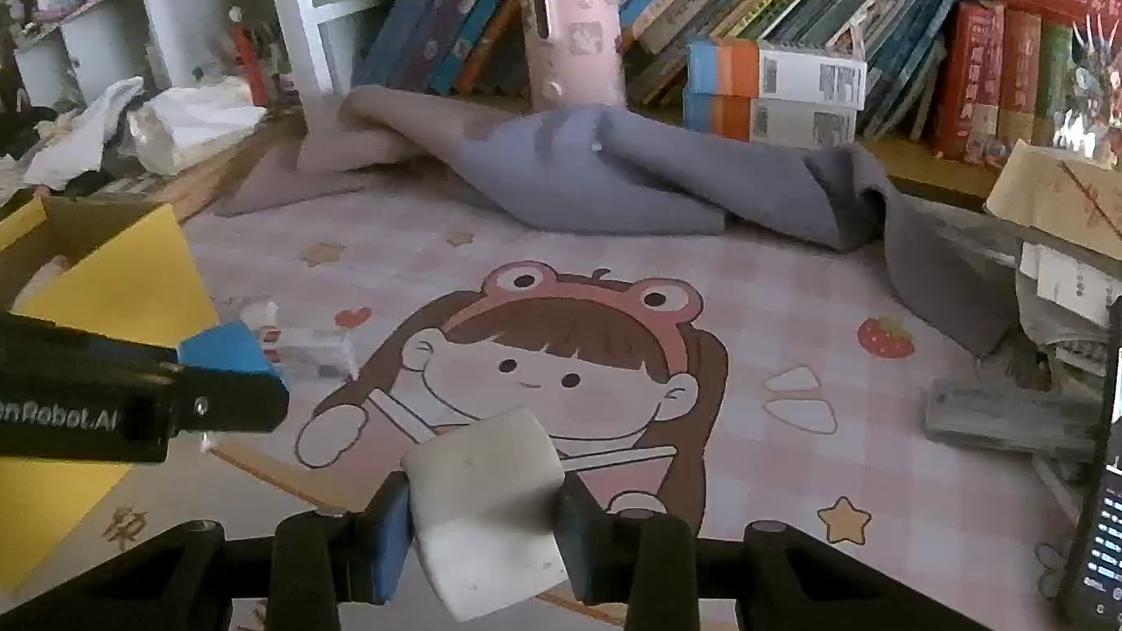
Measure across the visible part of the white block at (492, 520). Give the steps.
Actual size ≈ 4.5 cm
Edges: (459, 427), (522, 601)
Apparent size = √((522 − 459)² + (601 − 427)²) = 185 px
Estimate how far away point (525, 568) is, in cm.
13.2
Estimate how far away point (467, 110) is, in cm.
48.7
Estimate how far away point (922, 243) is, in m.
0.322
